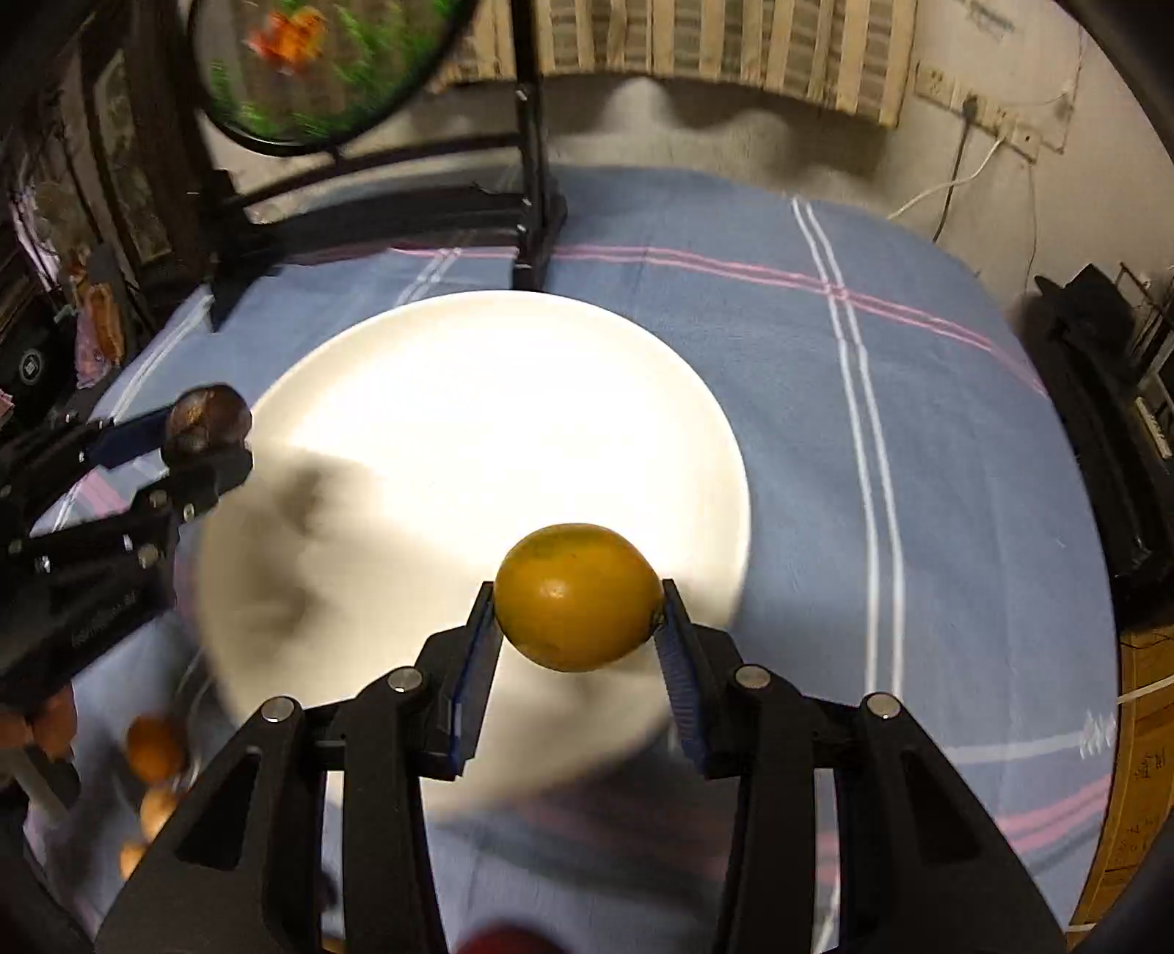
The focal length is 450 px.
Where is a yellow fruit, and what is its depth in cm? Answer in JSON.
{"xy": [577, 594], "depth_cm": 10.1}
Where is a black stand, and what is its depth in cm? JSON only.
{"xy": [523, 220], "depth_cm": 28.1}
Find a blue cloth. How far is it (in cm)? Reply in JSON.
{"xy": [927, 551], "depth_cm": 16.5}
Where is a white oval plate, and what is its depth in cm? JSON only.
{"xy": [454, 425], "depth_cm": 22.3}
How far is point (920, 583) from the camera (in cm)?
15.8
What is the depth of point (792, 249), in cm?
29.5
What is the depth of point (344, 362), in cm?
23.2
